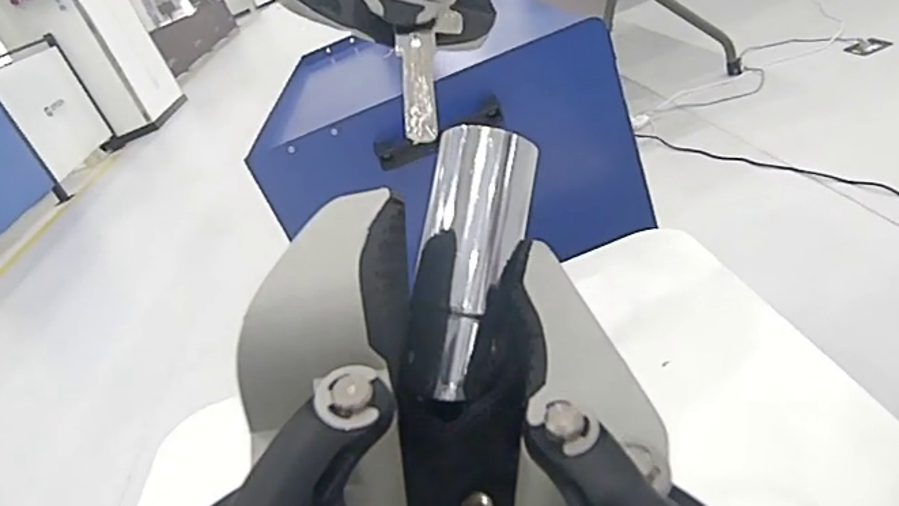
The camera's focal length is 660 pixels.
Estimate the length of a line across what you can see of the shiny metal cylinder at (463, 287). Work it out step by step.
Actual size: about 5.3 cm
Endpoints: (443, 400), (494, 125)
Apparent size = sqrt((494 - 443)^2 + (400 - 125)^2) = 280 px
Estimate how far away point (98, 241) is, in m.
3.70
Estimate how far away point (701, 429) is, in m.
0.46
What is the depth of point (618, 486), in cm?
8.1
